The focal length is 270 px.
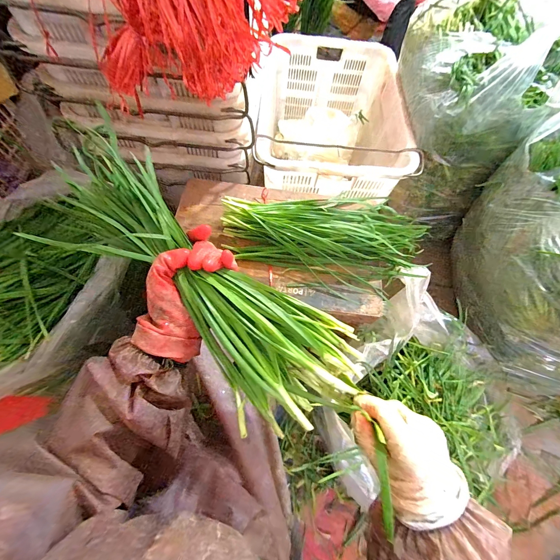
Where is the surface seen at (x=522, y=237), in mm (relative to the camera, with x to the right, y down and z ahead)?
(580, -102, 651)

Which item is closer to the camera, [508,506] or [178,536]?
[178,536]

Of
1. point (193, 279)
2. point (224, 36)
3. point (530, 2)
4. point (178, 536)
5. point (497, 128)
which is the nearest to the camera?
point (178, 536)

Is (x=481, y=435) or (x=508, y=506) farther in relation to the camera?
(x=508, y=506)

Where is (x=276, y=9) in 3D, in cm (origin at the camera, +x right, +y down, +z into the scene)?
(-0.5, -38.7, 38.0)

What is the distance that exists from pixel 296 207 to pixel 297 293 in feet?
0.626

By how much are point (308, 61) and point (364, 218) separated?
0.901 m

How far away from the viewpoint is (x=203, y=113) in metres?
0.604

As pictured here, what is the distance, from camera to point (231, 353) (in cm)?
28.4

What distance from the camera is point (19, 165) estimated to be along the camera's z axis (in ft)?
2.431

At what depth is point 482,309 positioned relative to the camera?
32.01 inches

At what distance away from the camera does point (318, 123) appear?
1.107 metres

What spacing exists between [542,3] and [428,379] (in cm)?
182.8

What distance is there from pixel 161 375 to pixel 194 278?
4.15 inches

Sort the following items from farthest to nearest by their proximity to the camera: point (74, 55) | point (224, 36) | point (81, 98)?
1. point (81, 98)
2. point (74, 55)
3. point (224, 36)

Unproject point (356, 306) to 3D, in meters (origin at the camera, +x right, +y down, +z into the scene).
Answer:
(0.164, 0.057, 0.587)

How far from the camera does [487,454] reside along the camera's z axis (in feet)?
2.099

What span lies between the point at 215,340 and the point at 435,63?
976mm

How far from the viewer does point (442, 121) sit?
2.376ft

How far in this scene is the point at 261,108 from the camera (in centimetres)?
112.4

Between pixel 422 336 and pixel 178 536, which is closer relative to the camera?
pixel 178 536

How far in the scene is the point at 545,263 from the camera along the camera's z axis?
588mm

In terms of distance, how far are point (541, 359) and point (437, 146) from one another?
63.1 centimetres
